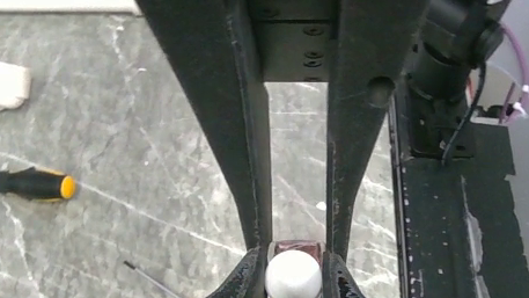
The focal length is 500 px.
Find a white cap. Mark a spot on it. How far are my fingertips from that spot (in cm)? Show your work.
Where the fingertips would meet: at (298, 263), depth ≈ 14.9 cm
White cap: at (291, 268), depth ≈ 12.4 cm
Ahead = object depth − fingertip depth = 12.4 − 14.9 = -2.5 cm
Right of the fingertips ≈ -0.1 cm
Down from the fingertips ≈ -0.2 cm
Total distance = √(ahead² + right² + down²) = √((-2.5)² + (-0.1)² + (-0.2)²) = 2.5 cm
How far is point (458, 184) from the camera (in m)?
0.517
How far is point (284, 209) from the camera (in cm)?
49.0
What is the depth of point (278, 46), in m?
0.164
